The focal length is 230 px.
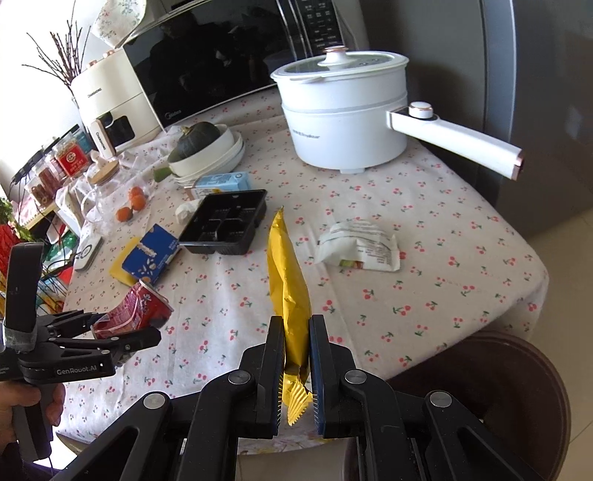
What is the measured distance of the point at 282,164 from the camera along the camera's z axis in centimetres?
50.7

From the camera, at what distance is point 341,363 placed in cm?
8.6

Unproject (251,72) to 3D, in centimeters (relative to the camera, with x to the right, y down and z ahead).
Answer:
(-9.7, -38.0, 48.2)

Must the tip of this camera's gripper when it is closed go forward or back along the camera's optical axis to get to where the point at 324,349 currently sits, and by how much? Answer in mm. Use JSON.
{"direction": "back", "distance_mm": 37}

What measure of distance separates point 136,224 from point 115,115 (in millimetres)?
326

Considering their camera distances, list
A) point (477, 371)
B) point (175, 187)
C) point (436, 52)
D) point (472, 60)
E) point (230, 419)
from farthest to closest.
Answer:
point (175, 187) → point (436, 52) → point (472, 60) → point (477, 371) → point (230, 419)

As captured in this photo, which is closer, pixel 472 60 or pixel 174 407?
pixel 174 407

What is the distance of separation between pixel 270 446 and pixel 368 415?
0.378 metres

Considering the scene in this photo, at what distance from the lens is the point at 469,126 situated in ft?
1.332

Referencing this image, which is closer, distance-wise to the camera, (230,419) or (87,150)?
(230,419)

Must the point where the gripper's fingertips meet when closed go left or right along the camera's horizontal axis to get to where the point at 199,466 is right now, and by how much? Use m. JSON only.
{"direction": "left", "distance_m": 0.023}

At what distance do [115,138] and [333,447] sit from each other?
90.7 cm

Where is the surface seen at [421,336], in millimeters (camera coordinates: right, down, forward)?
(119, 85, 224)

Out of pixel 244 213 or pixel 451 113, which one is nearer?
pixel 244 213

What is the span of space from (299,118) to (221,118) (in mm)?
269

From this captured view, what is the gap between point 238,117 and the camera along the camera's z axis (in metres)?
0.576

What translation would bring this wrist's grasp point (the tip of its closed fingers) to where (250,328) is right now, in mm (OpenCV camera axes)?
(-51, 52, 149)

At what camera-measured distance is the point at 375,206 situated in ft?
1.197

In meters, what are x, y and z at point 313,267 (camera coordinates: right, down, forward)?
(0.021, 0.023, 0.317)

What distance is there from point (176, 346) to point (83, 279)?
360 millimetres

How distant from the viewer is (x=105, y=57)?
418 millimetres

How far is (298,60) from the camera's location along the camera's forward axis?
1.546 feet

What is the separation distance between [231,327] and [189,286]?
0.363ft

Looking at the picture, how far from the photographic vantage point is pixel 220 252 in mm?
364

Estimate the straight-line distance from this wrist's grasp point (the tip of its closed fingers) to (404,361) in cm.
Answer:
14.5

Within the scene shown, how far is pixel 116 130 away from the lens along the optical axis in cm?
55.1

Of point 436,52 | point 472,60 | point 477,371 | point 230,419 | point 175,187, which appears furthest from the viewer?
point 175,187
